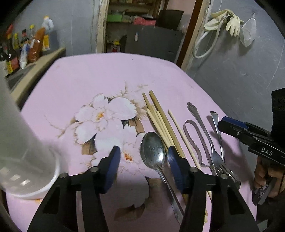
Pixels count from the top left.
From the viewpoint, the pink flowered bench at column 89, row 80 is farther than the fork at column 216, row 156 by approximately 6 cm.
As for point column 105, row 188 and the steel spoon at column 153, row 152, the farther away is the steel spoon at column 153, row 152.
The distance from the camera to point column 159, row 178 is 12 cm.
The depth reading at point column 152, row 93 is 21 cm.
